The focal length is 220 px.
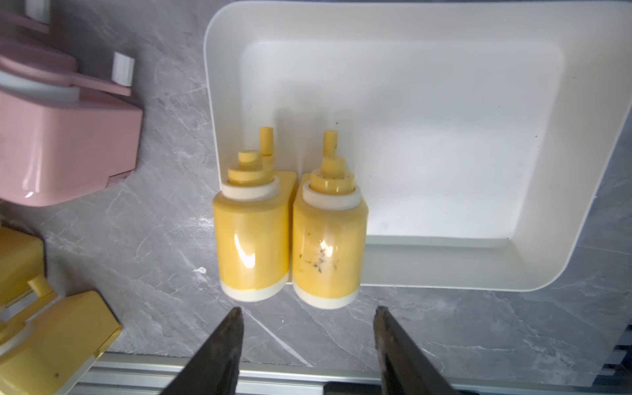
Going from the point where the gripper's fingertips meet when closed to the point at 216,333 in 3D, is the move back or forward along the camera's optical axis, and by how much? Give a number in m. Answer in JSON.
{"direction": "back", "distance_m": 0.018}

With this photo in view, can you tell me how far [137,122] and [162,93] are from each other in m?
0.030

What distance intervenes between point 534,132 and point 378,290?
0.622ft

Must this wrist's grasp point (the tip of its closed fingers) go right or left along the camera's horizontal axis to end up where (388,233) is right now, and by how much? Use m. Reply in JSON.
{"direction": "right", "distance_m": 0.076}

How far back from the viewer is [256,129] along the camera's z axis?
0.620 feet

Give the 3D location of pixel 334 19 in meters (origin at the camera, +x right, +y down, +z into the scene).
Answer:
(0.016, -0.104, 0.142)

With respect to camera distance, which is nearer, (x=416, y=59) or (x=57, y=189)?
(x=57, y=189)

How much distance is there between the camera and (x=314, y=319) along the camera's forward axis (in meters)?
0.251

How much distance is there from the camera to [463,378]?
0.270 metres

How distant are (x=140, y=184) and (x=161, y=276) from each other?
0.318 feet

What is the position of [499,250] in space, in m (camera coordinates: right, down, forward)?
(0.182, 0.051, 0.211)

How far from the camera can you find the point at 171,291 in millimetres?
246

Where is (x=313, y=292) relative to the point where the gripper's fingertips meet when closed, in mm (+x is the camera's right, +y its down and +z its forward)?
(2, 5, 37)

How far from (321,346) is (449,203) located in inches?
8.11

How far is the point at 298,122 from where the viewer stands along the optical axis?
0.186 meters

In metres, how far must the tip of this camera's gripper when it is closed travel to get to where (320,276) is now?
0.034

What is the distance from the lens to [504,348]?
0.254 meters

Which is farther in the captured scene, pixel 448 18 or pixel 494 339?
pixel 494 339

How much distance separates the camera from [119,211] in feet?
0.719

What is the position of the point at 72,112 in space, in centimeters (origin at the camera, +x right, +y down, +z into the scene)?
(-13.9, -4.4, 13.0)

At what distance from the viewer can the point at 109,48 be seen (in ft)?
0.580

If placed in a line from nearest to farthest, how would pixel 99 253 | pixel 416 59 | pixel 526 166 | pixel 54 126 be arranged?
pixel 54 126 < pixel 416 59 < pixel 526 166 < pixel 99 253

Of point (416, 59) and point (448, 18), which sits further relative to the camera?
point (416, 59)

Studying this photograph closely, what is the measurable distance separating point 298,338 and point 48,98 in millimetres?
283

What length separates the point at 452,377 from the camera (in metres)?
0.270

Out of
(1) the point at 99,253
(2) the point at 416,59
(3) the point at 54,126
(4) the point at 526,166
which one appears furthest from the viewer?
(1) the point at 99,253

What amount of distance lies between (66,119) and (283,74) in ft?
0.454
